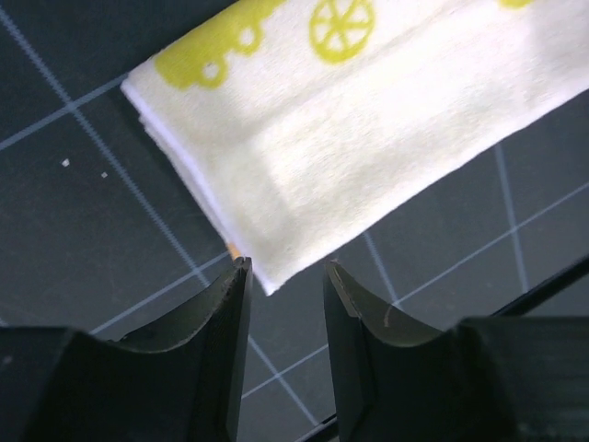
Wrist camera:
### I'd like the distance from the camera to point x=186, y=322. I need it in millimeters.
~83 millimeters.

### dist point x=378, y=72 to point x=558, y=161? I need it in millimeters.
~176 millimeters.

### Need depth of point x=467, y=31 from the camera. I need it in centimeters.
~18.9 centimeters.

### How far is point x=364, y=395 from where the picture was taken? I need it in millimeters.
~69 millimeters.

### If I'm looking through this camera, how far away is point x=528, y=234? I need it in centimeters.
~28.5 centimeters.

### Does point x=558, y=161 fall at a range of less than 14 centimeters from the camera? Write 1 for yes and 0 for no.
0

